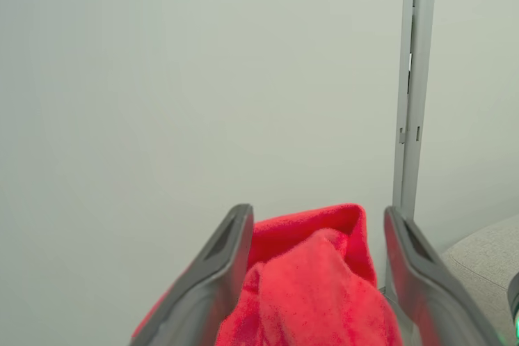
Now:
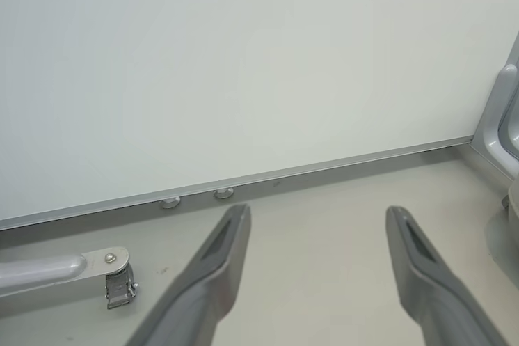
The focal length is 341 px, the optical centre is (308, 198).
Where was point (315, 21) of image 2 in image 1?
hidden
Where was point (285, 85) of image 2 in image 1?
hidden
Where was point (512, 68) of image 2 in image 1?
hidden
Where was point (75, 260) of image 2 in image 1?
out of view
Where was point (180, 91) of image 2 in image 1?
[127, 307]
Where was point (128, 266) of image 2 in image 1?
out of view
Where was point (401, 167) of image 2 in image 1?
hidden
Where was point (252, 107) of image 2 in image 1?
hidden
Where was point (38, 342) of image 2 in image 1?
out of view
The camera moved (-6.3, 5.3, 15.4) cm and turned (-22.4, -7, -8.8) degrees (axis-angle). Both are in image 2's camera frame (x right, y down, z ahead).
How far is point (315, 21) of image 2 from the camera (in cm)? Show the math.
In image 1: hidden, so can't triangulate
Estimated depth ≈ 46.4 cm
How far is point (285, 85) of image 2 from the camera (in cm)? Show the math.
In image 1: hidden, so can't triangulate
Estimated depth ≈ 51.1 cm
